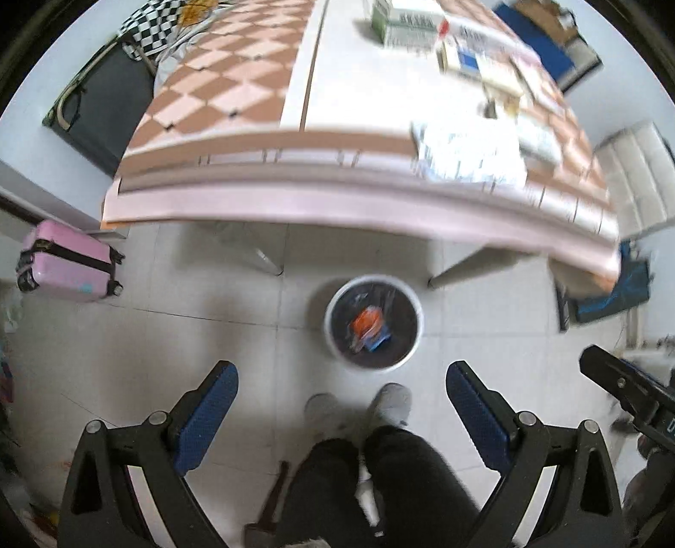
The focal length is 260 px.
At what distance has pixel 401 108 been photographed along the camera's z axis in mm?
223

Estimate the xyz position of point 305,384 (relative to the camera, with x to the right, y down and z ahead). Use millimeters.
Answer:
(-107, 367, 821)

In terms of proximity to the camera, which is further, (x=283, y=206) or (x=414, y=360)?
(x=414, y=360)

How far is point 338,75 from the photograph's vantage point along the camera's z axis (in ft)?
0.767

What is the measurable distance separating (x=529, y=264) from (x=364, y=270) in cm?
76.4

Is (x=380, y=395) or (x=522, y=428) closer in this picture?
(x=522, y=428)

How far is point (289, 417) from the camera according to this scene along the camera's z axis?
31.19 inches

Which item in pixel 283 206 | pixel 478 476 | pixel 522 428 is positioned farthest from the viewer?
pixel 478 476

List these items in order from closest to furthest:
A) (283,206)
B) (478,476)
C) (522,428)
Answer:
(522,428) → (283,206) → (478,476)

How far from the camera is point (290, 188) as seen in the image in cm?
20.8

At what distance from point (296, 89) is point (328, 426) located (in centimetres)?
85.3

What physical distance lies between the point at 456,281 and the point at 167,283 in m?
1.033

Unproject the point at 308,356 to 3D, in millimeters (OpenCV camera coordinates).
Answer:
(-97, 273, 841)

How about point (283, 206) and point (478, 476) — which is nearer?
point (283, 206)

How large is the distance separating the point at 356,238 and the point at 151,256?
0.853 metres

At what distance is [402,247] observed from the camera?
931mm

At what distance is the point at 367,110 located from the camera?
220 mm

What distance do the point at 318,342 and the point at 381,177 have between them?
28.43 inches

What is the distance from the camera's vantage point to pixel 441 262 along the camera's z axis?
3.033 feet

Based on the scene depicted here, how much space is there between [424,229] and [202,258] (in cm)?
90.8

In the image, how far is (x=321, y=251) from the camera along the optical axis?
917 millimetres

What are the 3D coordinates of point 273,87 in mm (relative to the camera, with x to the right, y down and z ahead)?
(-70, -205, 229)

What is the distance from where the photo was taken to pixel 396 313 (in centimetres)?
73.7
